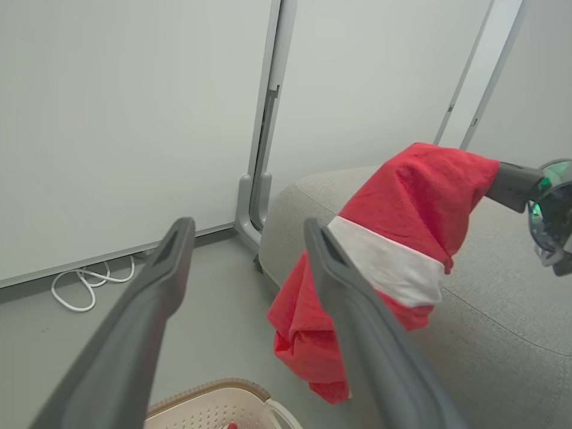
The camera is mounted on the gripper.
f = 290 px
> Which one is deeper in the image, the spot at pixel (550,84) or the spot at pixel (137,28)? Tell me briefly.
The spot at pixel (550,84), I'd say.
> Could you estimate how far the spot at pixel (222,256) is from the camera? Tell me briefly.
It's 89.1 centimeters away.
> Based on this photo, what's the distance between the spot at pixel (137,28) and the spot at pixel (563,406)? Tell me briefly.
Straight line: 83.8 centimeters.
